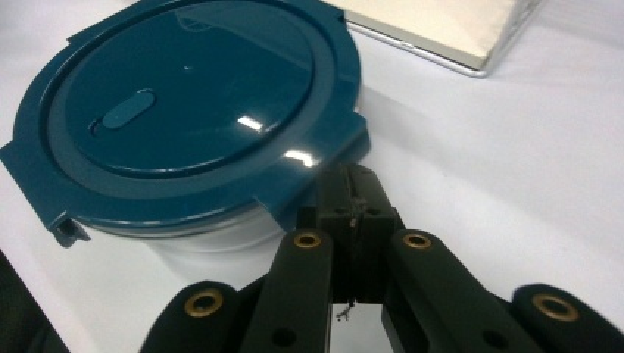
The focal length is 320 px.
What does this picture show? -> It shows a black robotic gripper in front of a round, clear container with a teal lid on a white surface.
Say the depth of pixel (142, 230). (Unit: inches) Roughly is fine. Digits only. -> 3
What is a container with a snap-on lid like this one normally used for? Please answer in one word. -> Storage
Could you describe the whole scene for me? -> A round, clear container with a dark teal lid sits on a white surface, with black gripper parts reaching in from the bottom of the view. Part of a pale, flat object with a shiny silver edge is visible at the top. Bright light reflects off the glossy lid.
